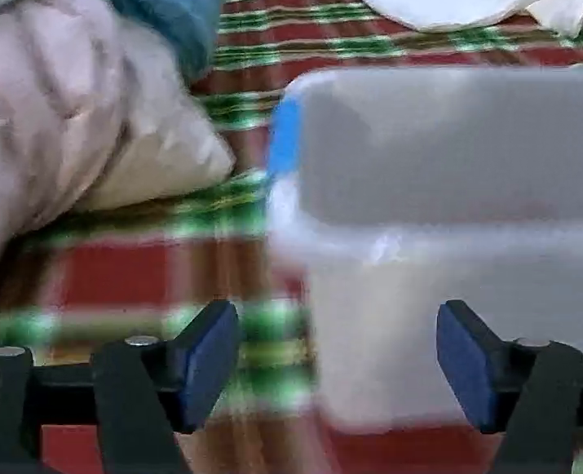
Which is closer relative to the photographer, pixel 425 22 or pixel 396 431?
pixel 396 431

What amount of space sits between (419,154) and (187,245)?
18.7cm

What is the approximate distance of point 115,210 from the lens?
1.638 ft

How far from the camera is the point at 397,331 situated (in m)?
0.272

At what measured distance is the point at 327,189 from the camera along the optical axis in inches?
15.61

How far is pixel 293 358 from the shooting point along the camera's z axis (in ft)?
1.206

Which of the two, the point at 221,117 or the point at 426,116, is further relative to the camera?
the point at 221,117

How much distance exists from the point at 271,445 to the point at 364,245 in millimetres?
142

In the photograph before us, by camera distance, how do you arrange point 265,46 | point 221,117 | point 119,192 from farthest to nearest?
point 265,46, point 221,117, point 119,192

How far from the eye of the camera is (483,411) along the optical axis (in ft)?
0.324

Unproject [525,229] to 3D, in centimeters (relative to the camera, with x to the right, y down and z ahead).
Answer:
(9.4, -0.2, 23.3)

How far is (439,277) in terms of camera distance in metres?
0.247

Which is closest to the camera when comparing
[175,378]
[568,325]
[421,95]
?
[175,378]

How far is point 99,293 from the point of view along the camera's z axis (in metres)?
0.416

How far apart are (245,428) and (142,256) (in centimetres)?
17.8

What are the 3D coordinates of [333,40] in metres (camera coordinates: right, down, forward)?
(0.055, -0.269, 0.802)

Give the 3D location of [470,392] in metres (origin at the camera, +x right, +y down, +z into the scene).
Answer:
(0.033, 0.030, 0.108)

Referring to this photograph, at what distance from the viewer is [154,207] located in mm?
501

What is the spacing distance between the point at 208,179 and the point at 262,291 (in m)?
0.140

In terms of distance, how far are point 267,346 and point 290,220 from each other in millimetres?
149

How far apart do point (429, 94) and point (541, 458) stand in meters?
0.332

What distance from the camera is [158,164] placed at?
48.2 centimetres
